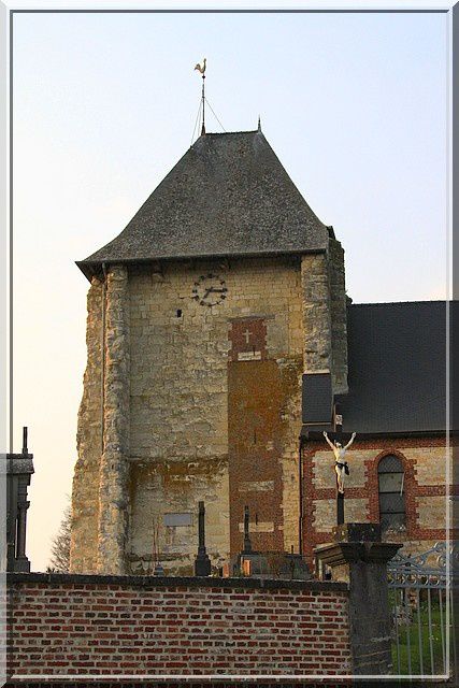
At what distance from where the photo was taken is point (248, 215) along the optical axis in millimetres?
35156

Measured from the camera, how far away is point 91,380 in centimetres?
3447

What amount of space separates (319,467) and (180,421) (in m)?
3.95

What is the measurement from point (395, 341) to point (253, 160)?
6.21 metres

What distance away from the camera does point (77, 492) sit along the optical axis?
33.7 m

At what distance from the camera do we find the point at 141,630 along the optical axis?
1497cm

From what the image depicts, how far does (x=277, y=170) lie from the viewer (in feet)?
121

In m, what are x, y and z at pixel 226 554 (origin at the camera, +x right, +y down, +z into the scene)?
(-0.07, 4.80, 32.00)

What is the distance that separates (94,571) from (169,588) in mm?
17996

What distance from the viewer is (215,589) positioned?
1516 centimetres

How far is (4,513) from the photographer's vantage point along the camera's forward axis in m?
17.4

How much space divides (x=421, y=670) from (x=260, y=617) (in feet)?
5.90

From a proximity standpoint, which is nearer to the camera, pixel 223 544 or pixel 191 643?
pixel 191 643

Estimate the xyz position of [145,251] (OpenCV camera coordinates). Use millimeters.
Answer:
(-2061, -2286, 34438)

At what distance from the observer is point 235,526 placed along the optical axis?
32375 millimetres

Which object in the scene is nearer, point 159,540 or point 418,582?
point 418,582

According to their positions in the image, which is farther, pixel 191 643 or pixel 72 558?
pixel 72 558

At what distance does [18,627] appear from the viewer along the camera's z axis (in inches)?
586

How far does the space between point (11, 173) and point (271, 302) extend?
20.7 meters

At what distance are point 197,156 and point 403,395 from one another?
29.9 ft

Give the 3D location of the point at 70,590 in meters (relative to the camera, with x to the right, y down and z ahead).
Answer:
(-1.70, 2.64, 14.98)
